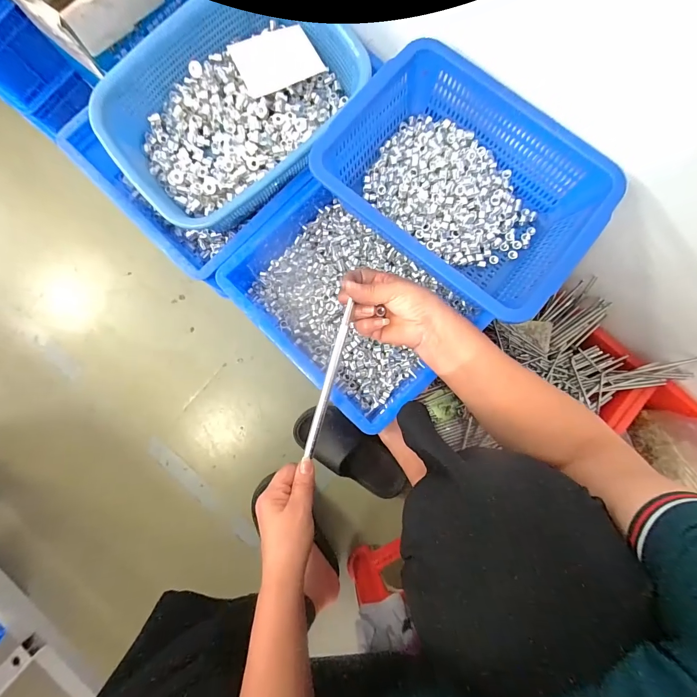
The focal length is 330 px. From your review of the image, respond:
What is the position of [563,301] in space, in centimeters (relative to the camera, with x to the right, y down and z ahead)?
(38.3, -8.3, 59.0)

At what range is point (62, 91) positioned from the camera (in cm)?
60.5

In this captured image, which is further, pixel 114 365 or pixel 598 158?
pixel 114 365

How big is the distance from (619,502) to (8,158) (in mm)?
1335

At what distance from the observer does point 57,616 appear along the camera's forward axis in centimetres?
67.3

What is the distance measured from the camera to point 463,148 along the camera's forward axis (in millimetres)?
441

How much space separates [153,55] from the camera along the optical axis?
0.446 metres

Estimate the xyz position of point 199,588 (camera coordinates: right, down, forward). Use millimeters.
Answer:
(-302, 487, 673)

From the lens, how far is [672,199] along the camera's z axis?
1.558ft

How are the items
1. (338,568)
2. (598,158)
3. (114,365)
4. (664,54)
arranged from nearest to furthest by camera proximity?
(598,158) < (664,54) < (338,568) < (114,365)

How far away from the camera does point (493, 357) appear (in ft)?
1.140

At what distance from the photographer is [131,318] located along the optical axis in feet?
2.530

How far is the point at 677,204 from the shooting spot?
1.556ft

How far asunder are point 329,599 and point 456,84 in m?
0.821

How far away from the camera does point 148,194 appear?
0.429 metres

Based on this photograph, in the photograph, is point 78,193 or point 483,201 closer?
point 483,201

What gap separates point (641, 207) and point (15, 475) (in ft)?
4.142

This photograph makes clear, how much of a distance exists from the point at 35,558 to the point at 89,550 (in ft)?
0.412

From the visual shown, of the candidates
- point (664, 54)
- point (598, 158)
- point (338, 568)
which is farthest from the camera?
point (338, 568)

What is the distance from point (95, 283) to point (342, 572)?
2.762 feet

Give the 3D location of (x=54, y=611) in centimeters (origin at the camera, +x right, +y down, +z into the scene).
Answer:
(-60.1, 53.8, 67.7)

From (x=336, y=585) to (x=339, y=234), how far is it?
62.9 cm

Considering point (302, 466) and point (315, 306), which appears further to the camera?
point (315, 306)
